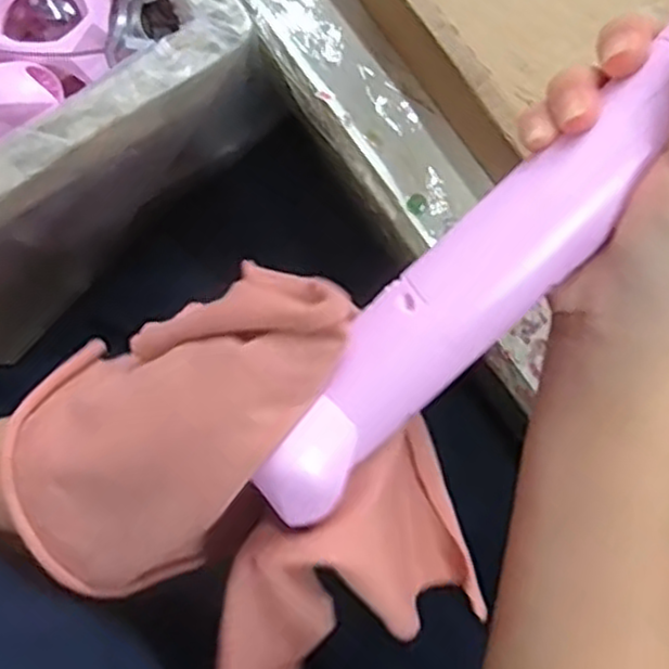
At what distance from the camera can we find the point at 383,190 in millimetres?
405

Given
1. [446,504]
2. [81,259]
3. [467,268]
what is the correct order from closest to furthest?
[467,268]
[446,504]
[81,259]

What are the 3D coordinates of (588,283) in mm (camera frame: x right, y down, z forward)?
(83, -17, 253)

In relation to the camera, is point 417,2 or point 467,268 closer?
point 467,268

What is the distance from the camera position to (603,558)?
0.28m

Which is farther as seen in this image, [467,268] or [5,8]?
[5,8]

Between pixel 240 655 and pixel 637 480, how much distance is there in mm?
161

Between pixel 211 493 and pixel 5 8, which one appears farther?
pixel 5 8

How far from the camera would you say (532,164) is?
245mm

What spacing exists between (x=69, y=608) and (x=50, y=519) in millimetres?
37

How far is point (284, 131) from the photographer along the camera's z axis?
0.55 meters

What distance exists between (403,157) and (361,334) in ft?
0.57

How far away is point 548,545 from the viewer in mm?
291

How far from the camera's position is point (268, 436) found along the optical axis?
26.0 centimetres

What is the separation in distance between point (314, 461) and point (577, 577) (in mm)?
100

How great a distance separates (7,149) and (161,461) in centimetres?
20.1

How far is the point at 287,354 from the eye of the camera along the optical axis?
0.25 m

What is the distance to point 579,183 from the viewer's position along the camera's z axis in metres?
0.24

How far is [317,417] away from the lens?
0.26 meters

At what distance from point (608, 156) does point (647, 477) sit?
0.342ft

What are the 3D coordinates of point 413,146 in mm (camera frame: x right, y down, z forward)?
(42, -100, 403)

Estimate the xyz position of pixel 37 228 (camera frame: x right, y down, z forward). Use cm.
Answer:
(-18.3, -6.7, 47.7)

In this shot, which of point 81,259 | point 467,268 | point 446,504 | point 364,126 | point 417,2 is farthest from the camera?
point 81,259
